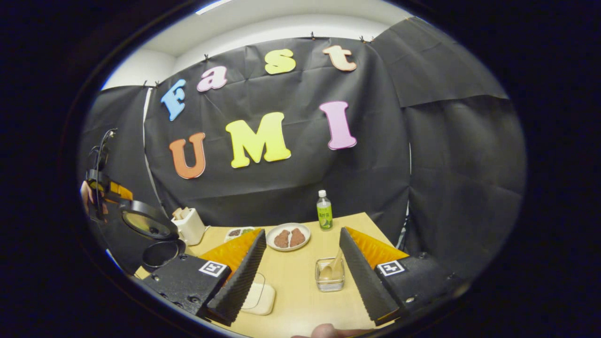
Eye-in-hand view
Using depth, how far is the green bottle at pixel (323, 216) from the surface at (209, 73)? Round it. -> It's about 125 centimeters.
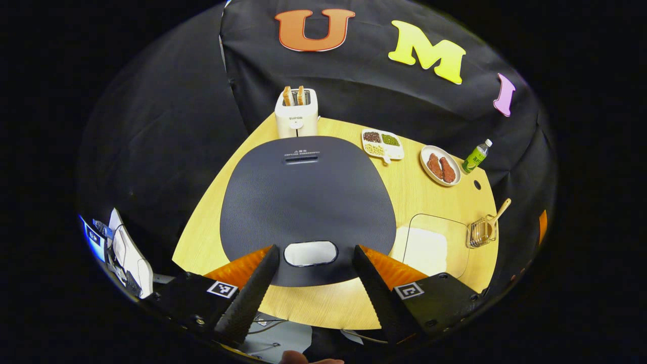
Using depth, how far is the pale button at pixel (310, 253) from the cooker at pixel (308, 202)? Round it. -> It's about 6 centimeters.
